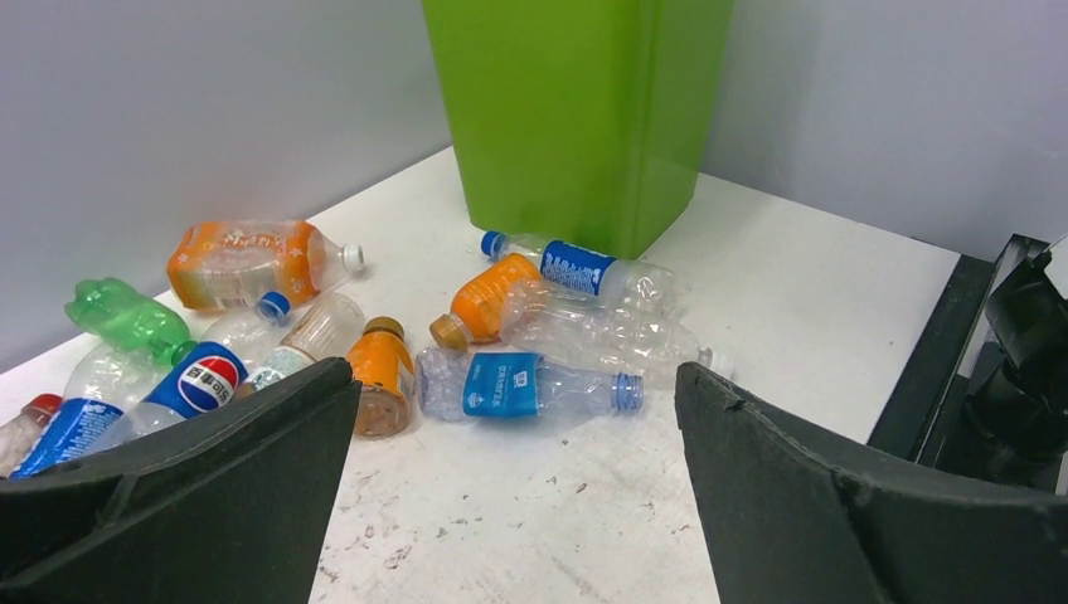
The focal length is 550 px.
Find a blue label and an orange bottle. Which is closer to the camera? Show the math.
Blue label: at (501, 384), depth ≈ 47.1 cm
Orange bottle: at (469, 326), depth ≈ 52.8 cm
Depths: 47.1 < 52.8
Closer to the camera: blue label
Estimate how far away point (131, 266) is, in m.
0.61
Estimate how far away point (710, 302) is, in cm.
58.1
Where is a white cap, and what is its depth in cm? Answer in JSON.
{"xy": [350, 252], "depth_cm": 62.3}
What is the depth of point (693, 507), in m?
0.41
